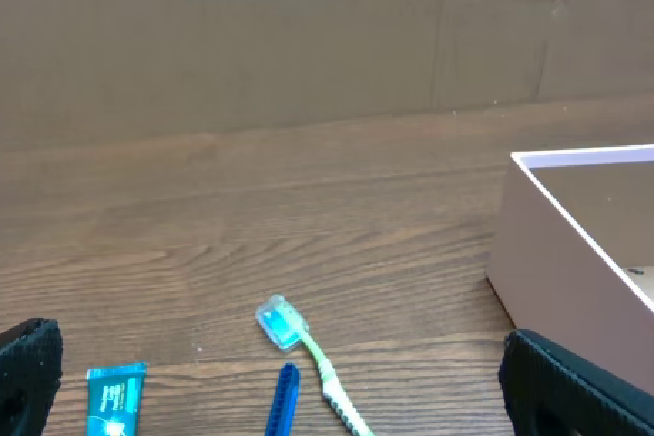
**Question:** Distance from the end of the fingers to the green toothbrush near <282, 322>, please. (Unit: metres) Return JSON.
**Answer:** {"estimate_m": 0.217}

